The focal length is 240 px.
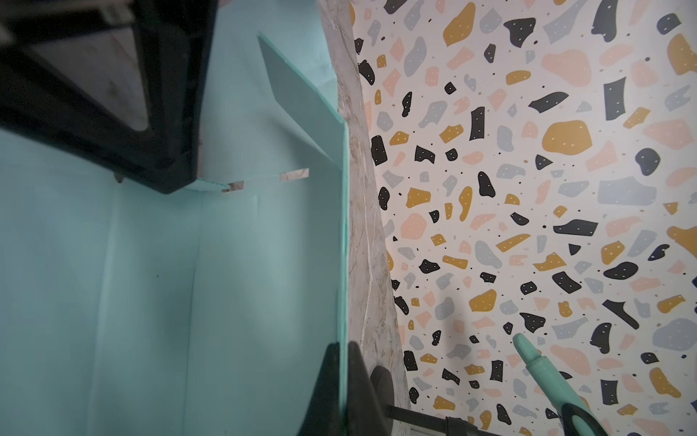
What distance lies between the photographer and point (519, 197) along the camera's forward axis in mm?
454

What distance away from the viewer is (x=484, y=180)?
47.0cm

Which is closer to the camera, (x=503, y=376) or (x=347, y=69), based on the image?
(x=347, y=69)

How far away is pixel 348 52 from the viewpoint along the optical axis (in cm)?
42.8

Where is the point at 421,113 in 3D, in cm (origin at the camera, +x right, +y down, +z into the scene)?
(15.6, -18.7, 48.4)

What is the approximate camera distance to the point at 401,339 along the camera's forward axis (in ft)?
2.035

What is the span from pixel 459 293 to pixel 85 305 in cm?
58.2

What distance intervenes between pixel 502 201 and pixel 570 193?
10.1cm

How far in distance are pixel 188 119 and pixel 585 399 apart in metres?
0.772

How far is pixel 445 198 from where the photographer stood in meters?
0.505

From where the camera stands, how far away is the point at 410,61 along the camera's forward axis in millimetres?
469

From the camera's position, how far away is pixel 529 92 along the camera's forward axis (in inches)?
16.25

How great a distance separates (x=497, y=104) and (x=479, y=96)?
0.034 m

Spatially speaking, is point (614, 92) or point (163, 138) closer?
point (163, 138)

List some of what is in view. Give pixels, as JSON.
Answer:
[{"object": "upright wall", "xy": [264, 282]}]

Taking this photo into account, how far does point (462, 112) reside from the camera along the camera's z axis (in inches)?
17.98

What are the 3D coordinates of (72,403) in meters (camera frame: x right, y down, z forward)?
(-0.109, 0.071, 0.098)
